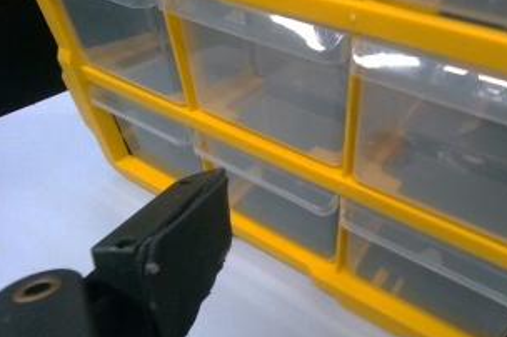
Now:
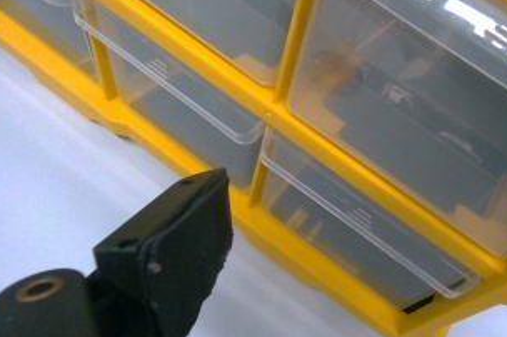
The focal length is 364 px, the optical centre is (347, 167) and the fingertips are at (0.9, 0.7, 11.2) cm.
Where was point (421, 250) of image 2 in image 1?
[493, 275]
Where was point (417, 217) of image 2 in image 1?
[482, 246]
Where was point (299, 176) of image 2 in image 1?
[374, 231]
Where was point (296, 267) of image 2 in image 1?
[389, 322]
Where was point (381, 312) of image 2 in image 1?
out of view
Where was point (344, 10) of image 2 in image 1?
[383, 99]
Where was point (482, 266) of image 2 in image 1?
out of view
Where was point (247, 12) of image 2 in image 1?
[313, 117]
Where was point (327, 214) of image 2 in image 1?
[405, 264]
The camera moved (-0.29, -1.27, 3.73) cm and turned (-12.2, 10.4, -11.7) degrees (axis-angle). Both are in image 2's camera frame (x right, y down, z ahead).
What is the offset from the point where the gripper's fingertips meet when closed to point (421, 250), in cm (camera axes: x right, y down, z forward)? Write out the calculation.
Match in image 1: (493, 275)
Lens distortion: small
Without the rotation = (493, 275) rotated by (12.2, -10.4, 11.7) degrees = (402, 210)
Disparity in y = 210 − 250 = -40 px
Pixels from centre = 210 − 167 = 43 px
Depth = (focal length × move down − pixels from centre × move ahead) / disparity = (364 × (-1.27) − 43 × 3.73) / (-40) = (-462.28 − 160.39) / (-40) = -622.67 / (-40) = 15.6 cm
Right of the camera = (x − centre x) × depth / focal length = (421 − 347) × 15.6 / 364 = 3.2 cm
Down from the camera = (y − centre y) × depth / focal length = (250 − 167) × 15.6 / 364 = 3.6 cm
From the fingertips = (right, down, depth) − fingertips = (3.2, 3.6, 15.6) − (0.9, 0.7, 11.2) = (2.3, 2.9, 4.4) cm
Would closing now pinch that exact spot? no
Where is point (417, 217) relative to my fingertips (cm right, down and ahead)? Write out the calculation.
Match in image 1: (482, 246)
Lens distortion: small
Without the rotation = (482, 246) rotated by (12.2, -10.4, 11.7) degrees = (399, 183)
Disparity in y = 183 − 217 = -34 px
Pixels from centre = 183 − 167 = 16 px
Depth = (focal length × move down − pixels from centre × move ahead) / disparity = (364 × (-1.27) − 16 × 3.73) / (-34) = (-462.28 − 59.68) / (-34) = -521.96 / (-34) = 15.4 cm
Right of the camera = (x − centre x) × depth / focal length = (417 − 347) × 15.4 / 364 = 3.0 cm
Down from the camera = (y − centre y) × depth / focal length = (217 − 167) × 15.4 / 364 = 2.1 cm
From the fingertips = (right, down, depth) − fingertips = (3.0, 2.1, 15.4) − (0.9, 0.7, 11.2) = (2.1, 1.4, 4.2) cm
Would closing now pinch that exact spot? no
